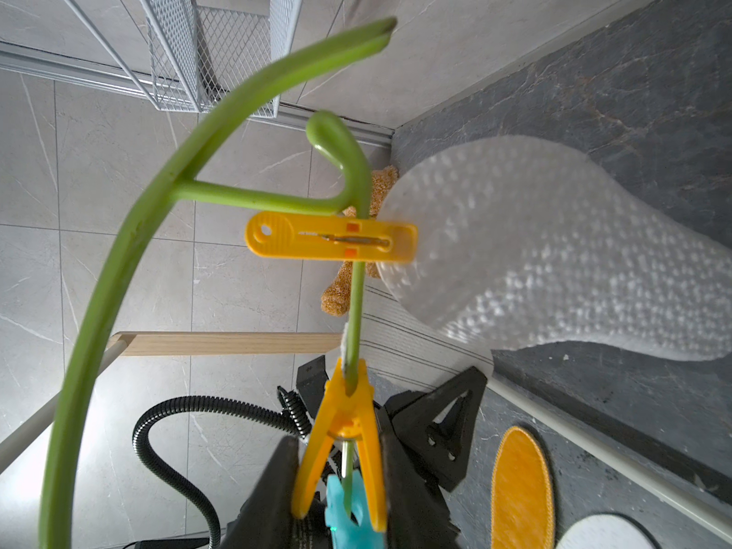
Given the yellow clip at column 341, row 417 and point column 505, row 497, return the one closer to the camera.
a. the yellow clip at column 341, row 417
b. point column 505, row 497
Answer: a
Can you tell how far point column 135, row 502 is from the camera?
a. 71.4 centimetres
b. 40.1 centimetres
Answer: a
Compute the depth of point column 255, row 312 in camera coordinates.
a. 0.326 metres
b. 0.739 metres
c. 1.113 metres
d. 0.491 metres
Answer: b
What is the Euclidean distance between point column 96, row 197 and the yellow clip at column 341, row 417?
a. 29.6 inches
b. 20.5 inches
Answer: a
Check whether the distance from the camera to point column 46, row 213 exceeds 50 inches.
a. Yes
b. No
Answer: b
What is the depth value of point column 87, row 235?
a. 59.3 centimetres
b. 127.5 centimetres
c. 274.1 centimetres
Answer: a
